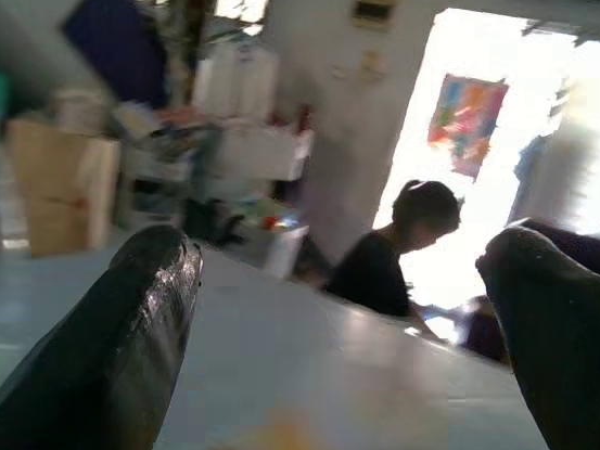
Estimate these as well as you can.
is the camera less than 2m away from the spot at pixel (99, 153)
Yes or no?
yes
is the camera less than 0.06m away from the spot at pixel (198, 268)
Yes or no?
no
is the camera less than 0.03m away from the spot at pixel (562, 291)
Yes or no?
no
